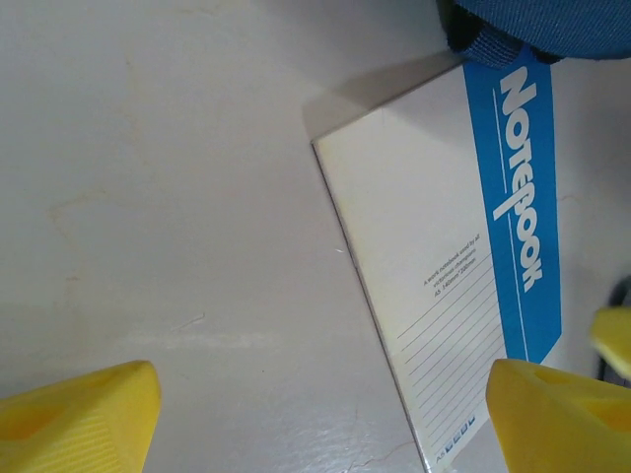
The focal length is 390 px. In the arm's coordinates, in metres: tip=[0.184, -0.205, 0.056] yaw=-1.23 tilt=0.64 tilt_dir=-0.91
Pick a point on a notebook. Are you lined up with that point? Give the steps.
Notebook: at (444, 266)
Where the gripper would land if lowered vertically: (249, 318)
Offset right in the picture ≈ 0.096 m
Offset up in the picture ≈ -0.001 m
Picture right, in the arm's axes = (cos(yaw), sin(yaw)) = (cos(-1.23), sin(-1.23)) = (0.334, -0.942)
Picture up, in the arm's axes = (-sin(yaw), cos(yaw)) = (0.942, 0.334)
Move = offset right × picture right + offset up × picture up = 0.096 × (0.334, -0.942) + (-0.001) × (0.942, 0.334) = (0.031, -0.091) m
Target = tip + move = (0.184, -0.205) + (0.031, -0.091) = (0.215, -0.296) m
Distance to move = √(0.031² + (-0.091)²) = 0.096 m
Lined up (within 0.02 m)? 0.096 ≥ 0.02, so no
